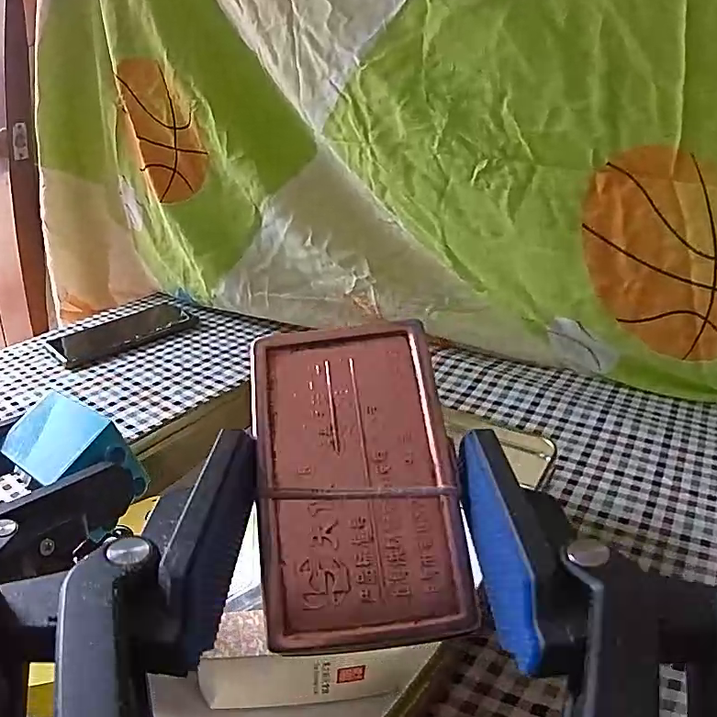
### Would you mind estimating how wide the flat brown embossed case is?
0.041 meters

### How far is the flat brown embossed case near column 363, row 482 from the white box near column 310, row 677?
0.116 meters

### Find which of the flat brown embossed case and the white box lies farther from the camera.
The white box

